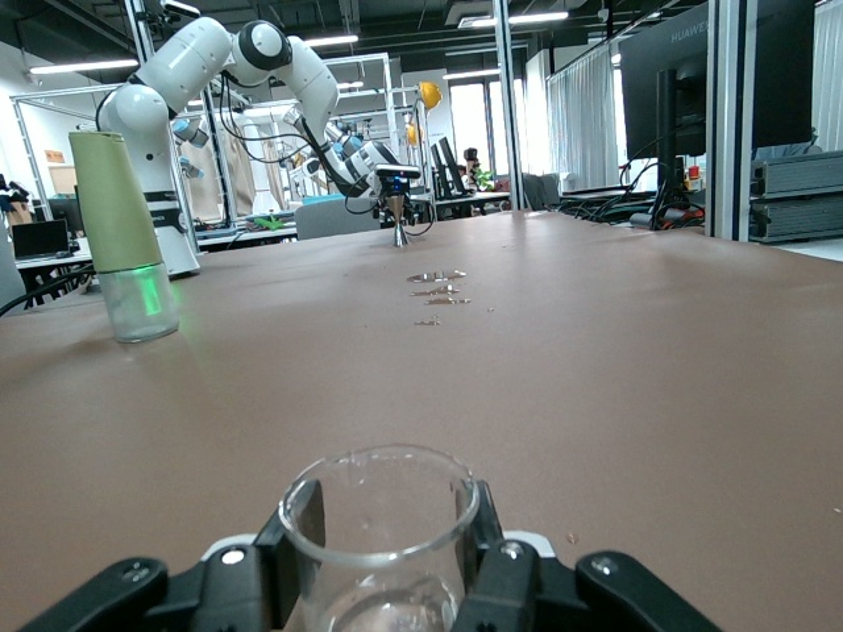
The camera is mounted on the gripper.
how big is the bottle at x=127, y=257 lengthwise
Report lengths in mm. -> Approximately 231 mm.
